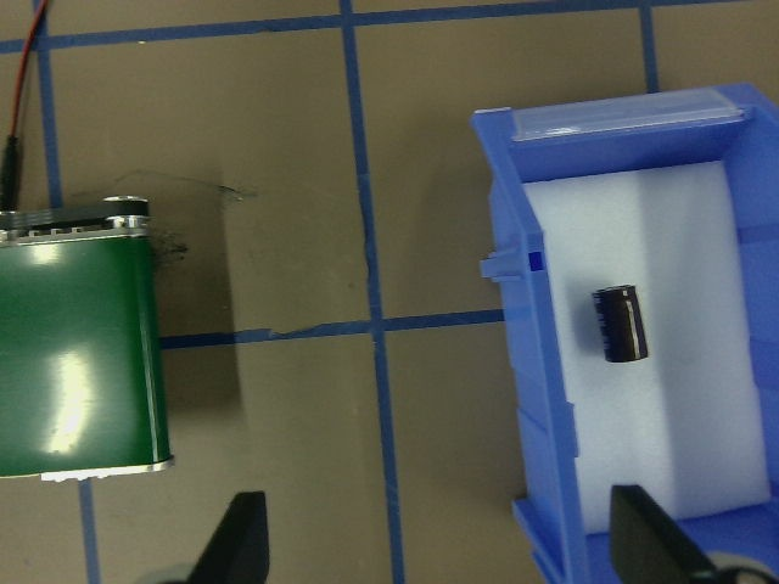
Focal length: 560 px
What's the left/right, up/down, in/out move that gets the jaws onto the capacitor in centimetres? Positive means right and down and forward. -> (14.4, -2.6, 23.4)
